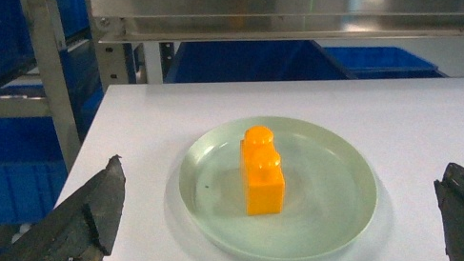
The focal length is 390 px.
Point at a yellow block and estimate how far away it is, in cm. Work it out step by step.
Position in the image: (261, 171)
Edges: (256, 125), (268, 214)
Apparent span = sqrt((268 - 256)**2 + (214 - 125)**2) = 90 px
Physical span ~ 7.8 cm
Depth = focal length * physical span / apparent span = 390 * 7.8 / 90 = 33.8 cm
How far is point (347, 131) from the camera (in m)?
0.449
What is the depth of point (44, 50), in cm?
59.0
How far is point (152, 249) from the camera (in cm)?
30.8
